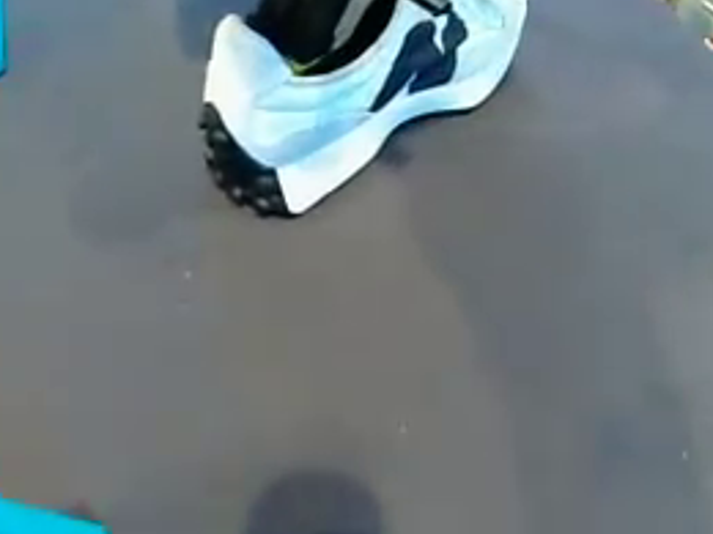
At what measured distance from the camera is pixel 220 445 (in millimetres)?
289

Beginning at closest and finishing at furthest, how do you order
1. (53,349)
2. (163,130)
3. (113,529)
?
(113,529), (53,349), (163,130)

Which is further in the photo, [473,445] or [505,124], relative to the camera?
[505,124]

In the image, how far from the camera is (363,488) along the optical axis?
280mm

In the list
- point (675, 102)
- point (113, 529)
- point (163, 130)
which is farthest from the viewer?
point (675, 102)

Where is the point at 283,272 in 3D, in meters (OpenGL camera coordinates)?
(-0.043, -0.003, -0.341)

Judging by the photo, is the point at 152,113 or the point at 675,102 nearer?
the point at 152,113

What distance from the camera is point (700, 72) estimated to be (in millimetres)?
470

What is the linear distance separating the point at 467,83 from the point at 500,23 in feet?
0.182

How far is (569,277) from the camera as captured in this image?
0.346 metres

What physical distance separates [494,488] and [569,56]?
1.203ft

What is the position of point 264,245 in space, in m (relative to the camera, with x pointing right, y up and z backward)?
(-0.055, 0.014, -0.350)

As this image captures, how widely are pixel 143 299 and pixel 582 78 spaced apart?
0.377 m

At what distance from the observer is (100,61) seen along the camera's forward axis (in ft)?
1.443

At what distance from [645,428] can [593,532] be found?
0.234 feet

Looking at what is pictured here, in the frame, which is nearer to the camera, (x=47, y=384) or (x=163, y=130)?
(x=47, y=384)

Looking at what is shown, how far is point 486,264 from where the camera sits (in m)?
0.348

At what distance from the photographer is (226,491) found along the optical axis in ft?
0.907

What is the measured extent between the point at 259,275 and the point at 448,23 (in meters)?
0.200

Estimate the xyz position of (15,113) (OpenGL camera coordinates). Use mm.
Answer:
(-280, 141, -414)

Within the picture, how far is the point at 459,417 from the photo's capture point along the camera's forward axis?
0.300m

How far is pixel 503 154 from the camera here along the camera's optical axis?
15.47 inches

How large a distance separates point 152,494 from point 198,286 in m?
0.123
